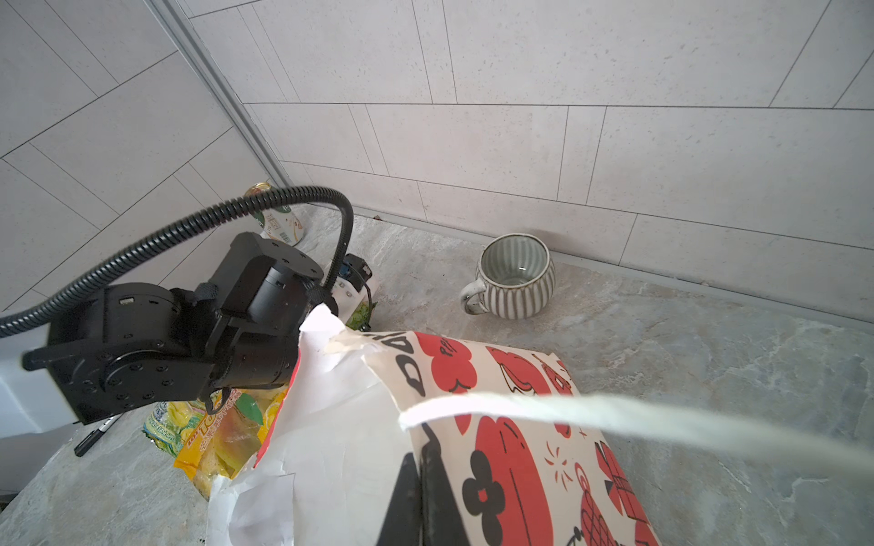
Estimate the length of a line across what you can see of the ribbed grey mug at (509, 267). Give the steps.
True span ≈ 10.9 cm
Edge pixels: (504, 317), (514, 233)
Span in the image = √((514 - 504)² + (317 - 233)²) = 85 px
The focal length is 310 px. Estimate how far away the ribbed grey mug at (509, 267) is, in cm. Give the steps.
Depth = focal length · true span / span in the image = 310 · 10.9 / 85 = 39.8 cm
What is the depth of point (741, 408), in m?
0.310
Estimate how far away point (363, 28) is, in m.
0.384
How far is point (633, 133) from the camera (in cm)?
32.4
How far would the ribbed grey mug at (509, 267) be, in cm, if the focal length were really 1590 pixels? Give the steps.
Depth = focal length · true span / span in the image = 1590 · 10.9 / 85 = 203.9 cm
